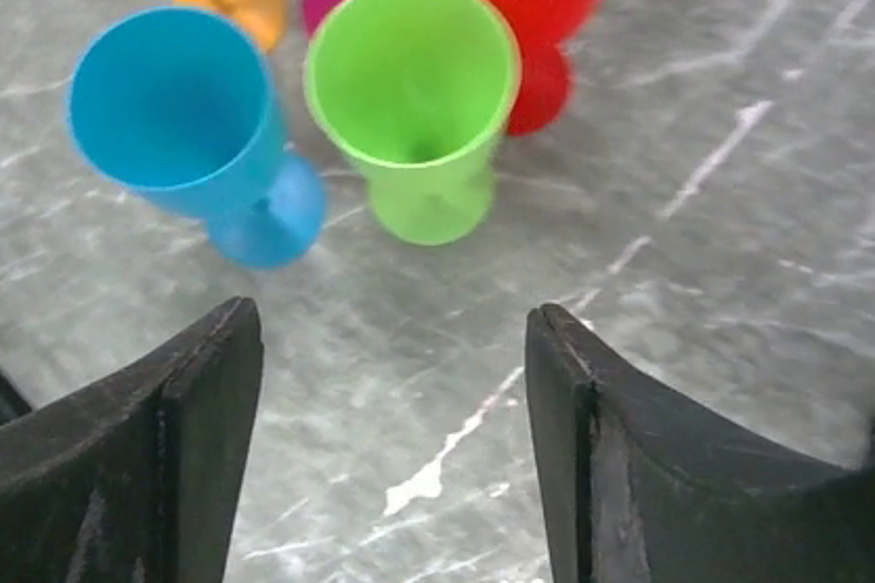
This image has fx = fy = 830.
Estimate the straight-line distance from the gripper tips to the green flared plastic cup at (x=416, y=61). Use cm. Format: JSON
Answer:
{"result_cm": 25.8}
